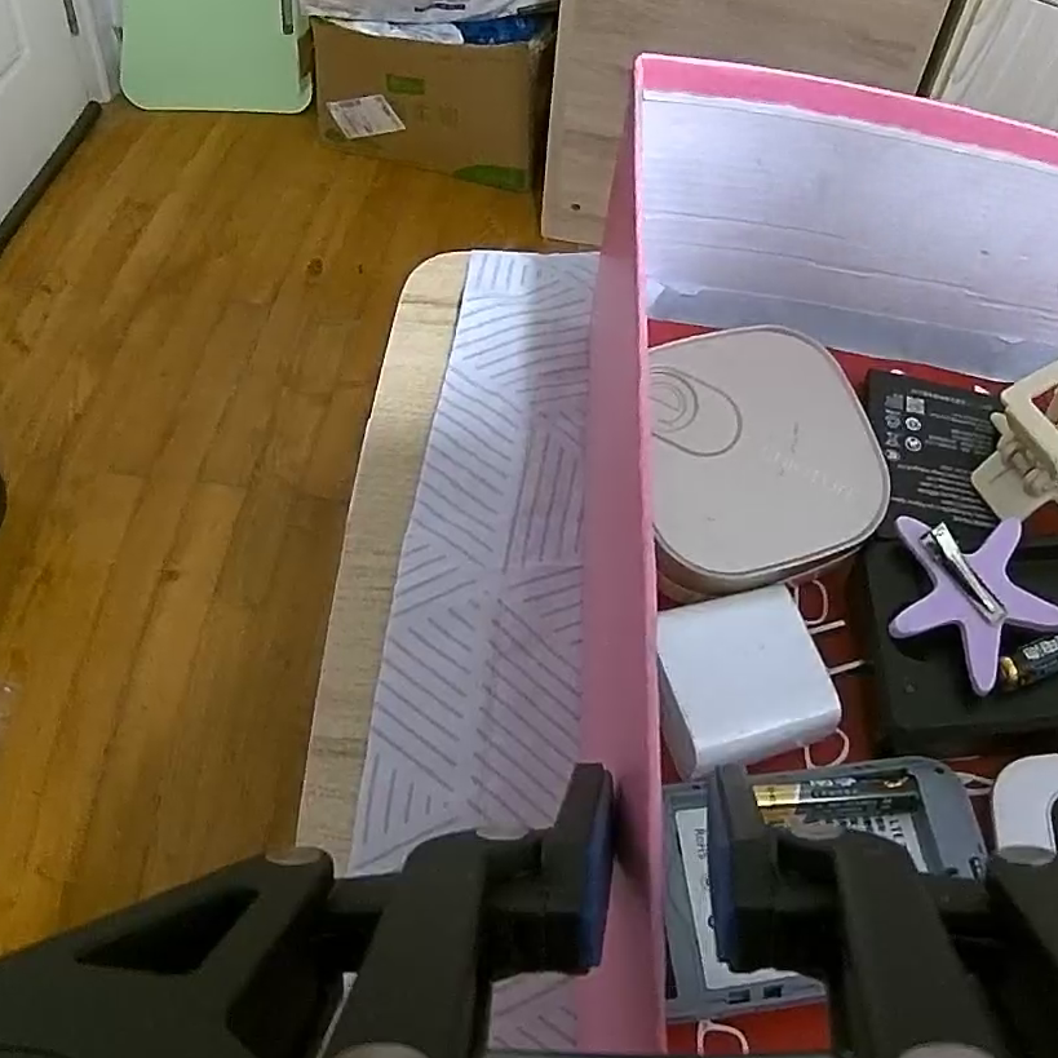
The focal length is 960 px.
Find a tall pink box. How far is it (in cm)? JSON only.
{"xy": [882, 225], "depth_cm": 27.6}
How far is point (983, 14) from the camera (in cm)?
90.8
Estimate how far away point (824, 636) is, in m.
0.257
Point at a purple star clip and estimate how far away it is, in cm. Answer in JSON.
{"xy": [975, 592], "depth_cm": 24.8}
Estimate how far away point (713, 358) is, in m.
0.265
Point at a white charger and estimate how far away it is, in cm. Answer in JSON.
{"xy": [746, 685], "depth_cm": 23.2}
